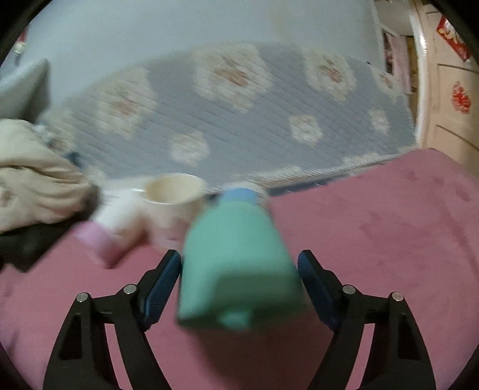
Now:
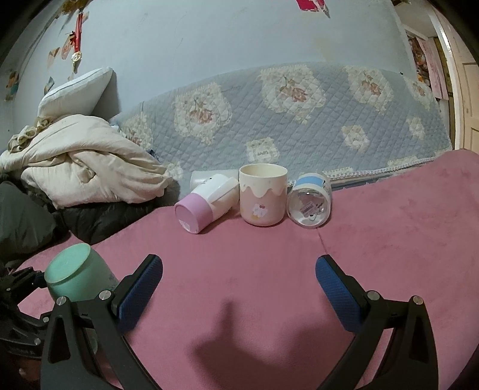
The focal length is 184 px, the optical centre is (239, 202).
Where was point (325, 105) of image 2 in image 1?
[272, 91]
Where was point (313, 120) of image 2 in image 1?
[255, 109]
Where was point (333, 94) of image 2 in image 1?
[282, 79]
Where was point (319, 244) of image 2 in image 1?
hidden
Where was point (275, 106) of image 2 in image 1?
[209, 93]
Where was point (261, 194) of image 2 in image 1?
[166, 224]
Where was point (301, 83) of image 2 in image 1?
[244, 65]
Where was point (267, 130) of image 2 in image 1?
[198, 122]
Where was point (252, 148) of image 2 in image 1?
[179, 145]
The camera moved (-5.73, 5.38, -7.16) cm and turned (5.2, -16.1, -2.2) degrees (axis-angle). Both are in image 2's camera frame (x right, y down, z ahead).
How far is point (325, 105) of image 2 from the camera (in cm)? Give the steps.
In image 1: (272, 91)
Lens distortion: too large to triangulate
Depth: about 45.0 cm
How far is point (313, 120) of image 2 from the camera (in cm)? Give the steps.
In image 1: (255, 109)
Lens distortion: too large to triangulate
Depth: about 46.7 cm
